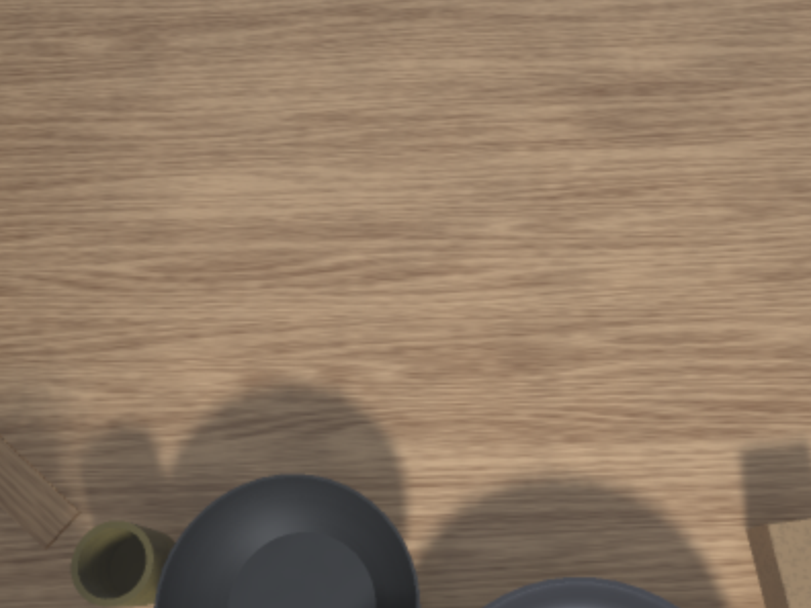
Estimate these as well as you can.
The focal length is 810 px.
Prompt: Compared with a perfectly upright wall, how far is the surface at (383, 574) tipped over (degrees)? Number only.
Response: 41

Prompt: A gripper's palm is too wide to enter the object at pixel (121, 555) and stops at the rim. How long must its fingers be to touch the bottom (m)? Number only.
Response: 0.038

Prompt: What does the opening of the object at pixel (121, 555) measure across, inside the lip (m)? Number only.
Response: 0.035

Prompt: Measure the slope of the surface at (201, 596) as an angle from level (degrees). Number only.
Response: 51

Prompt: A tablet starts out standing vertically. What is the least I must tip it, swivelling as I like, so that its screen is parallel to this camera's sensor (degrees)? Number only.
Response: 68

